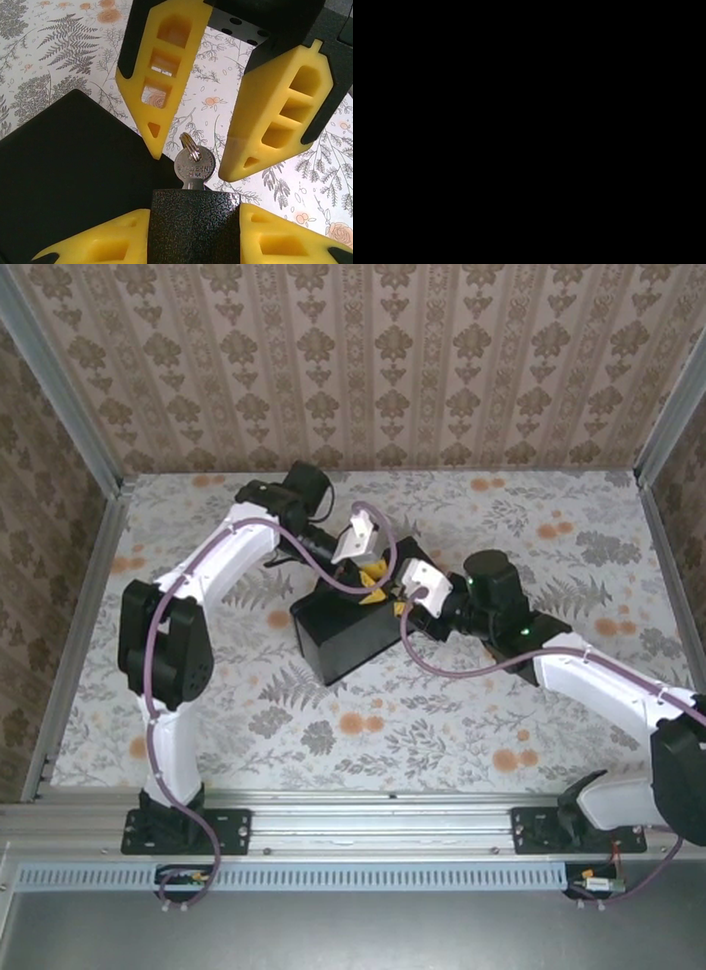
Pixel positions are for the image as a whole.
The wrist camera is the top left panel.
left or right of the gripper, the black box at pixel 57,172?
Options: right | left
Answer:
left
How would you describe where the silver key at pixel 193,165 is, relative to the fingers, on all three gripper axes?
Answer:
Right 0.1 cm; up 1.3 cm; forward 1.5 cm.
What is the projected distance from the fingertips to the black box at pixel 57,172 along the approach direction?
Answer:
2.3 cm.
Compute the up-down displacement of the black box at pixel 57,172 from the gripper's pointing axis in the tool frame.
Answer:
Up 0.4 cm.
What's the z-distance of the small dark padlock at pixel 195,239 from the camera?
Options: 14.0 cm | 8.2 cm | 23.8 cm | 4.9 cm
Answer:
8.2 cm
